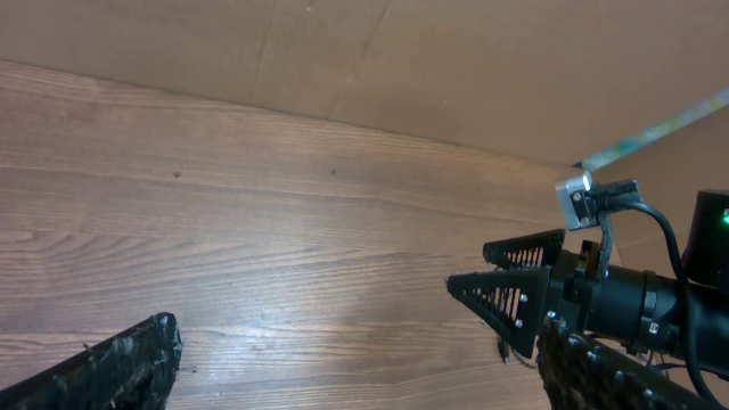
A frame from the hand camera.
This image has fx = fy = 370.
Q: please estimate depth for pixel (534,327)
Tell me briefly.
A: The distance between the lens and pixel (534,327) is 26.4 cm.
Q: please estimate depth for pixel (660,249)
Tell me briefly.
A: The distance between the lens and pixel (660,249) is 83.6 cm.
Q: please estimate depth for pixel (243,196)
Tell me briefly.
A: The distance between the lens and pixel (243,196) is 59.1 cm.
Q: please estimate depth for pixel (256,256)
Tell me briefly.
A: The distance between the lens and pixel (256,256) is 56.4 cm.
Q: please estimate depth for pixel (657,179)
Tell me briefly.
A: The distance between the lens and pixel (657,179) is 85.4 cm.
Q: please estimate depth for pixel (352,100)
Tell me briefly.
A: The distance between the lens and pixel (352,100) is 67.5 cm.
